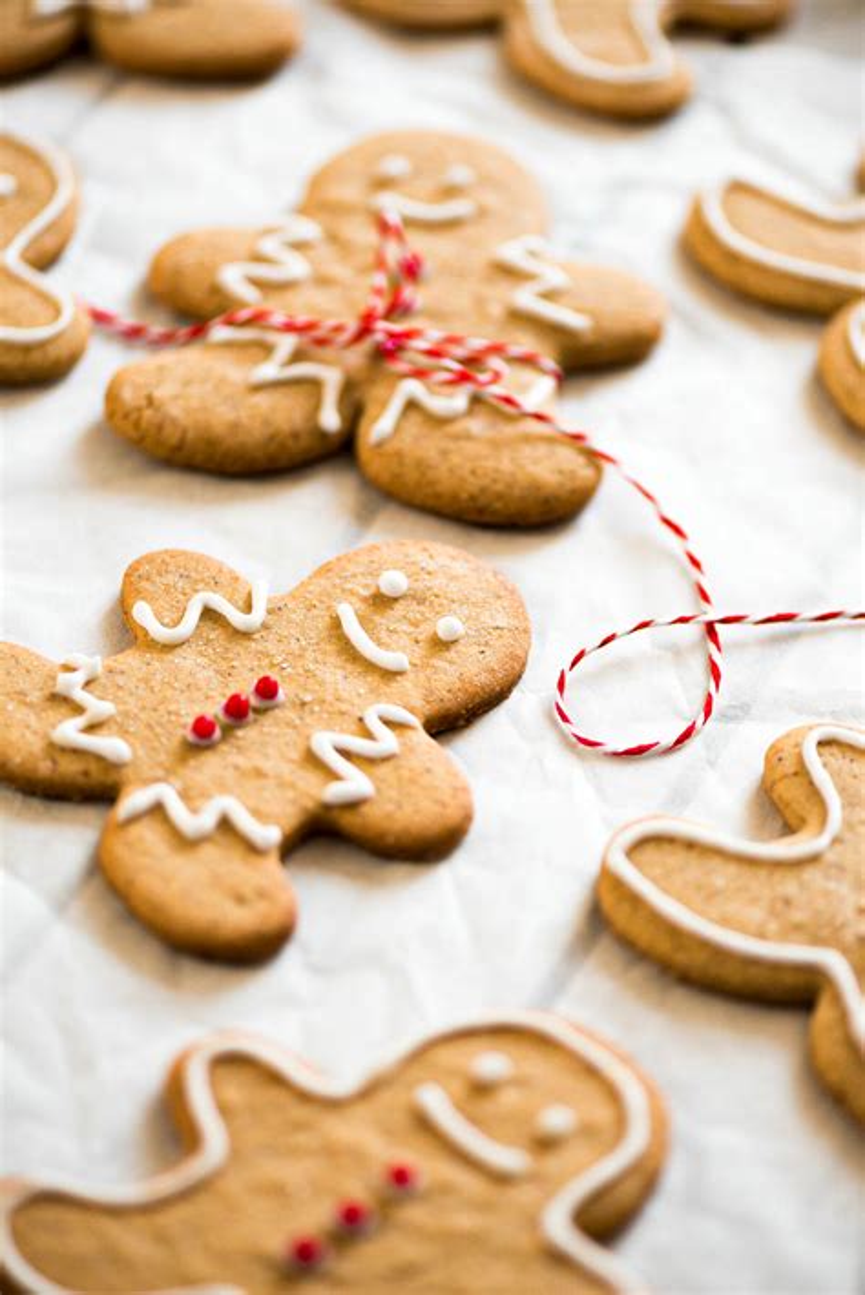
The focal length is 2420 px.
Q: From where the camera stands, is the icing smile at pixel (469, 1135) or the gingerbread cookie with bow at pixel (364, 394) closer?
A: That would be the icing smile.
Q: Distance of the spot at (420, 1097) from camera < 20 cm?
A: No
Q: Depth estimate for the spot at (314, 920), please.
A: The depth is 29.8 cm.
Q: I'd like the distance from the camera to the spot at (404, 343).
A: I'd say 35.0 cm.
